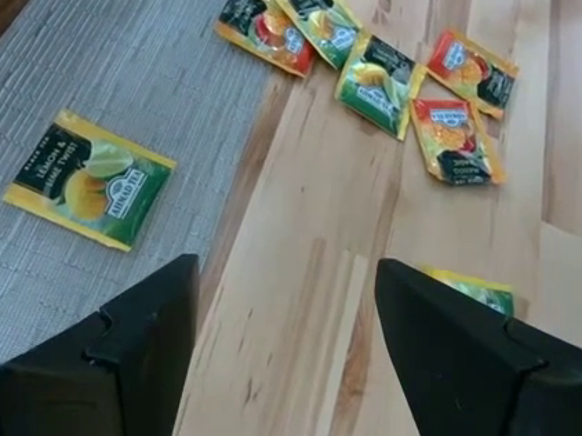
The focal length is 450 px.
If this photo were turned upside down, would the yellow-green packet at (90, 180) show up to the right or left of the orange-yellow packet at (464, 163)? right
Suppose the right side of the image were blacked out. Would the green-yellow packet at (381, 79) be hidden? yes
With the gripper at the image centre, which of its sides is less likely to bump the yellow-green packet at (90, 180), left or right? right
